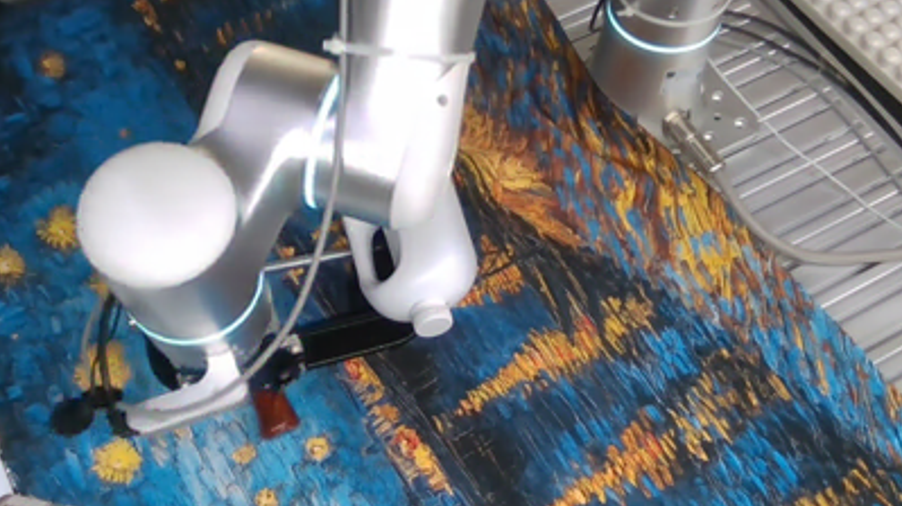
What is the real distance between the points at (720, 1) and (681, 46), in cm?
6.2
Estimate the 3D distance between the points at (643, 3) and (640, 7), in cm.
0.7
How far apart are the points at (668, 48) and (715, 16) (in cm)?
5.7
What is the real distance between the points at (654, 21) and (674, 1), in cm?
3.6
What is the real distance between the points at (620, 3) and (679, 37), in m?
0.071
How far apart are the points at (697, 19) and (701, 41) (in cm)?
4.5
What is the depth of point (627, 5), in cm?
108.8
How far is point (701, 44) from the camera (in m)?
1.112
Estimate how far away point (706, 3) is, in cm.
105.3
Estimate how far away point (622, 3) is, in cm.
109.4
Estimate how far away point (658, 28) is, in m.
1.083
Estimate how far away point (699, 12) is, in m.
1.062
